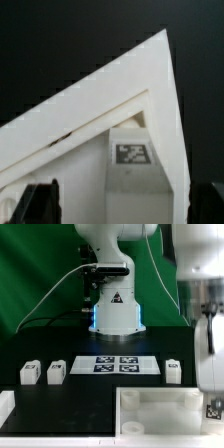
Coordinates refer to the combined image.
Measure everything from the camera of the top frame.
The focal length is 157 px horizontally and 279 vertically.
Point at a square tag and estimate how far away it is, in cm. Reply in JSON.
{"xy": [132, 153], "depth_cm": 10.0}
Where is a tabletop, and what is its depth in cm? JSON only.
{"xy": [70, 42], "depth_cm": 14.4}
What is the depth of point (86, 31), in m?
0.142
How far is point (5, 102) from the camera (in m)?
0.155
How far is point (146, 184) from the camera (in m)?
0.081
